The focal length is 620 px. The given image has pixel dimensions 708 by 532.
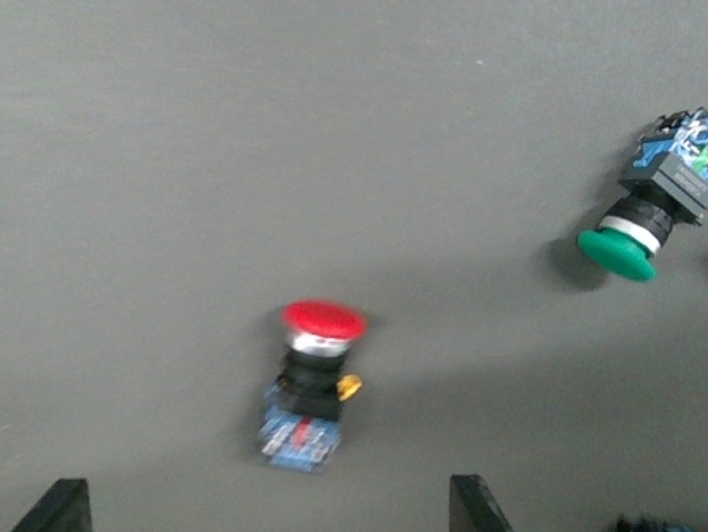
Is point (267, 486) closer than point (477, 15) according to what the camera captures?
No

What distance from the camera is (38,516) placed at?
12.3 cm

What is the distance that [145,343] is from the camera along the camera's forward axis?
29.7 centimetres

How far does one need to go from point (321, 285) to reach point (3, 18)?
0.19m

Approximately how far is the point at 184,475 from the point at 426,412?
5.11 inches

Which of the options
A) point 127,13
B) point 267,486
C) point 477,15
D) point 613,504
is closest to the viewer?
point 127,13

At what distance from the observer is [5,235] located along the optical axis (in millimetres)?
280

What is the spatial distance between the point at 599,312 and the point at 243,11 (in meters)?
0.23

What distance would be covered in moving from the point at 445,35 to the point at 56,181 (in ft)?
0.64

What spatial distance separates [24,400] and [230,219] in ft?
0.45

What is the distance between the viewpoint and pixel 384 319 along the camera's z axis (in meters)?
0.31

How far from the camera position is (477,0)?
0.960 ft

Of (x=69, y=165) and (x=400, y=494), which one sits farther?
(x=400, y=494)

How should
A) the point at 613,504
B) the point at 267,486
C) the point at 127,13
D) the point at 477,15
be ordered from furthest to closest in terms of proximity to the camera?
the point at 613,504, the point at 267,486, the point at 477,15, the point at 127,13

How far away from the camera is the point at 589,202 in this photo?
0.32 m

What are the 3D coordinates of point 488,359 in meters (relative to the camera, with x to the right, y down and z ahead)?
(0.069, 0.049, 0.322)

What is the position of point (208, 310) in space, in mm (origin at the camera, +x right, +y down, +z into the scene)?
(-72, 22, 299)

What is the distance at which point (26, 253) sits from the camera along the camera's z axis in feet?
0.93

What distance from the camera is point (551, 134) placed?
307mm

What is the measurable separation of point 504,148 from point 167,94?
0.531ft

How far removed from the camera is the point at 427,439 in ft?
1.07

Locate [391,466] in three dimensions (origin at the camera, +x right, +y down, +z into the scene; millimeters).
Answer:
(19, 106, 325)
